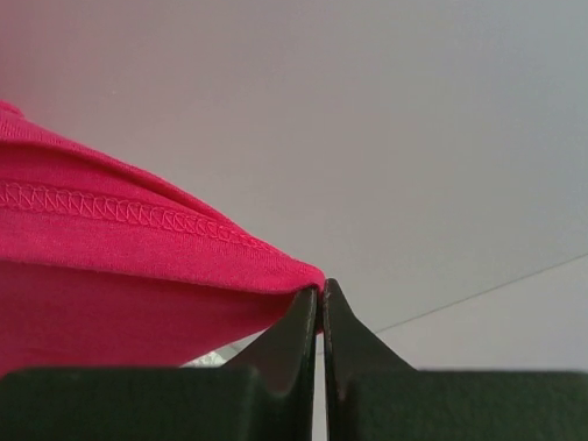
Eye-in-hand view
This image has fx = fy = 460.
Compute the depth of the spot at pixel (316,40) in camera coordinates. Measure in centimetres.
=> Looking through the camera, the spot at pixel (316,40) is about 30.6 cm away.
Roughly how far is the spot at pixel (333,342) from the spot at pixel (137,66) in the actual scene (centimetres)?
=> The distance separating the spot at pixel (333,342) and the spot at pixel (137,66) is roughly 30.5 cm.
Where along the depth axis is the spot at pixel (306,194), counting from the camera (centimetres)?
=> From where the picture was taken, the spot at pixel (306,194) is about 38.1 cm away.
Hey, which is nearer the camera, the spot at pixel (553,289) or the spot at pixel (333,342)?
=> Of the spot at pixel (553,289) and the spot at pixel (333,342), the shallower in depth is the spot at pixel (333,342).
What is the distance between the spot at pixel (317,139) and the spot at pixel (316,40), measured point to point (centimetres)?
=> Taking depth into account, the spot at pixel (317,139) and the spot at pixel (316,40) are 7.3 cm apart.
Would the spot at pixel (137,66) be more than 20 cm from the camera in this shot?
=> Yes.
